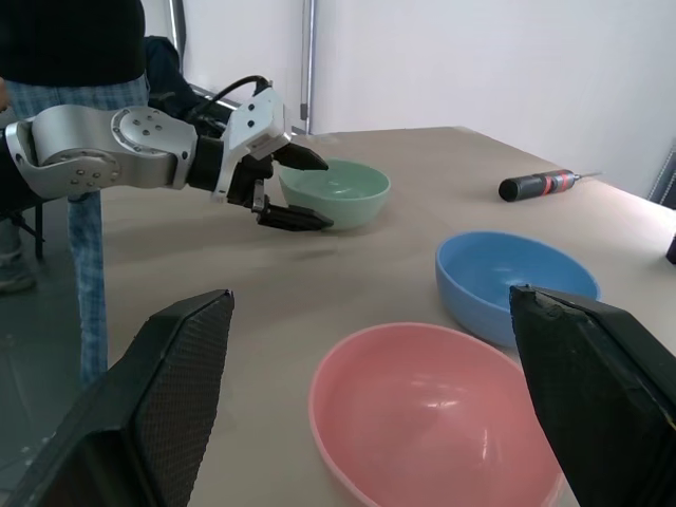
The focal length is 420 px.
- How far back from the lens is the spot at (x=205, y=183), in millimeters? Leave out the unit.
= 376
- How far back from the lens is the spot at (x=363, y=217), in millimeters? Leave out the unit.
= 466
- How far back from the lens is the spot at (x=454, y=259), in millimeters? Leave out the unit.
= 387
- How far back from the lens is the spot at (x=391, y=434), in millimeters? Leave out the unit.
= 262
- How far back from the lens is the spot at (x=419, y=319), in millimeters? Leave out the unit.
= 363
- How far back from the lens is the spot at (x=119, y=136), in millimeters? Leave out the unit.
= 329
